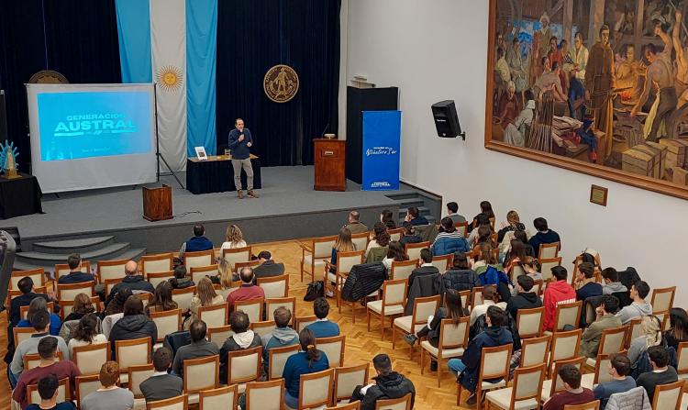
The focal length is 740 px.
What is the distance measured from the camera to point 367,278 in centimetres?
964

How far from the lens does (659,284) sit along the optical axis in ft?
32.1

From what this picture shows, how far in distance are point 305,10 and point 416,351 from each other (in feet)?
37.2

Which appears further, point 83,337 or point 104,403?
point 83,337

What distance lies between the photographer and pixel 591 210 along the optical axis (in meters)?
10.9

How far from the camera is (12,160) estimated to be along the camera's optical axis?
12.9 metres

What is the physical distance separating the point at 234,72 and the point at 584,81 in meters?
9.22

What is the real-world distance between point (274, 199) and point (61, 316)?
6.84m

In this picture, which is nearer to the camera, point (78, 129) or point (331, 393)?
point (331, 393)

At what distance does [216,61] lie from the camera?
57.0ft

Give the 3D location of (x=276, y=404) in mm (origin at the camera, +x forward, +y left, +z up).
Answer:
(6281, 571, -1694)

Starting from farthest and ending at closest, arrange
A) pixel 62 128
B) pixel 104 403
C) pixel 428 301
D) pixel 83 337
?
pixel 62 128
pixel 428 301
pixel 83 337
pixel 104 403

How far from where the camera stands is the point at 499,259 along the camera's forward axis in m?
10.3

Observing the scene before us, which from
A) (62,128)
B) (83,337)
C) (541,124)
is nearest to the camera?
(83,337)

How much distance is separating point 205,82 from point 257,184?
3.27 meters

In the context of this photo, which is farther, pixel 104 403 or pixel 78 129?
pixel 78 129

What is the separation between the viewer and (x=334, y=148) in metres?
15.3

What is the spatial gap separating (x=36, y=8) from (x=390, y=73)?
24.4 feet

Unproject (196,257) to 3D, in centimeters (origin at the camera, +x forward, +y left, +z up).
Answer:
(985, 196, -69)

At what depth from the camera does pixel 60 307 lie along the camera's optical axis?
323 inches

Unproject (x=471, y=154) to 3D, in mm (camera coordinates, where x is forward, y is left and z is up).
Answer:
(13695, -2346, 932)

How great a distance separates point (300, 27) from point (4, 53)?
6.73 metres

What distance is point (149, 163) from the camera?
15.3m
